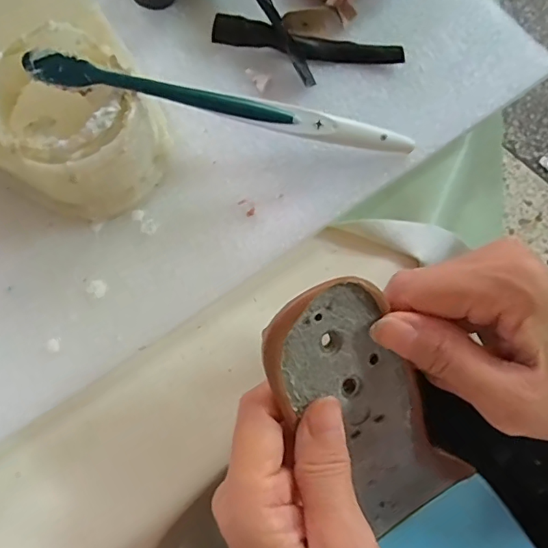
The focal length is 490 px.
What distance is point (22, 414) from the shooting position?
22.5 cm

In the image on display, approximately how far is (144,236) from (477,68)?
207 millimetres

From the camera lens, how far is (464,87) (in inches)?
10.87

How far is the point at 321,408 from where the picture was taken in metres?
0.181

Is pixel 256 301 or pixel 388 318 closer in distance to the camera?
pixel 388 318

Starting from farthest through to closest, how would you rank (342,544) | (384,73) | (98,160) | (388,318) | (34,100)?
(384,73), (34,100), (98,160), (388,318), (342,544)

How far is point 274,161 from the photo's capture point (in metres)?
0.264

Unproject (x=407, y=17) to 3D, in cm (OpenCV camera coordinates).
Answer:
(7.8, -15.0, 29.1)

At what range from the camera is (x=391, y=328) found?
0.184 m

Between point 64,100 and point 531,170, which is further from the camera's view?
point 531,170

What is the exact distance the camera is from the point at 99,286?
0.244m

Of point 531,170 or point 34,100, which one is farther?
point 531,170

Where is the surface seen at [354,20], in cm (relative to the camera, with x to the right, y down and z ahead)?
(4.6, -14.7, 28.8)

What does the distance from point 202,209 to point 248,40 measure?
10.6cm

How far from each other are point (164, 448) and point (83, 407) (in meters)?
0.043

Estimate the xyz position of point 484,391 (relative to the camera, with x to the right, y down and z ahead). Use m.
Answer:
(0.073, 0.041, 0.172)

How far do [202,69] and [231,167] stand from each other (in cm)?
6.9

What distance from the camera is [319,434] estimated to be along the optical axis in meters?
0.180

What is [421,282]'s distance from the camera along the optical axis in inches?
7.22

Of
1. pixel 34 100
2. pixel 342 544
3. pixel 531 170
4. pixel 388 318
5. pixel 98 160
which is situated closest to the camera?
pixel 342 544

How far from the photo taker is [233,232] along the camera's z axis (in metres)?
0.251

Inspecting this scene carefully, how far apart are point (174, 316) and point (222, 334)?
2.5 cm

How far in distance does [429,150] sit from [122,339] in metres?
0.186
